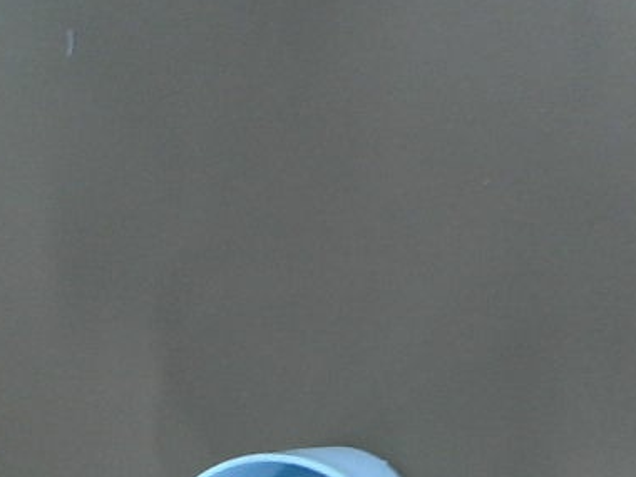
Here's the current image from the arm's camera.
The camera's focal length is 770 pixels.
Query: Of the point at (176, 9) and the point at (449, 360), which lies nearer to the camera?
Result: the point at (449, 360)
Query: Guess how far the point at (282, 384) is from the lens. [cm]
Result: 28.9 cm
Query: How much distance lies between the point at (449, 360) and the point at (282, 384), point to point, in cm?
Result: 6.3 cm
